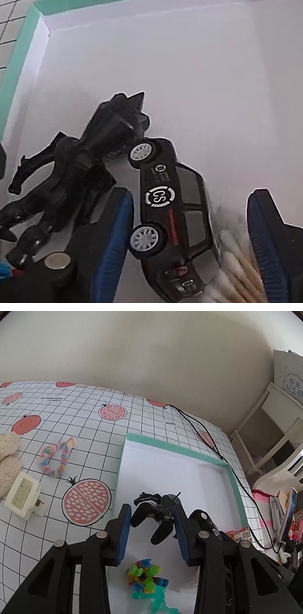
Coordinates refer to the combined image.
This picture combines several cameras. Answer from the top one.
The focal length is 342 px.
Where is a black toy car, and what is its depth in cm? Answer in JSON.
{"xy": [176, 221], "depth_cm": 11.6}
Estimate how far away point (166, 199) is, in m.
0.12
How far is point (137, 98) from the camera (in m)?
0.17
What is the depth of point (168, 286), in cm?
10.7
